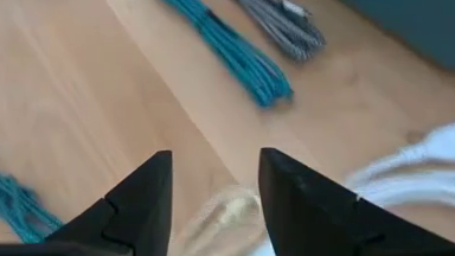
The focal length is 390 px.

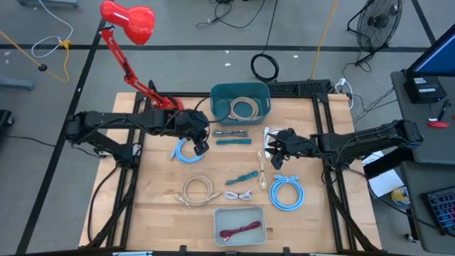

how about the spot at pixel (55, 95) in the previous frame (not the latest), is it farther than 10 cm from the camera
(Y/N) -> Y
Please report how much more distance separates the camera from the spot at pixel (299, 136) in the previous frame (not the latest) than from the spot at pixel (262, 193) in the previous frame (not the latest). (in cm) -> 13.7 cm
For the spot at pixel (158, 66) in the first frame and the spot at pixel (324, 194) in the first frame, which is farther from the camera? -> The spot at pixel (158, 66) in the first frame
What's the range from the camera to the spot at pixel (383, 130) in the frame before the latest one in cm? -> 23.9 cm
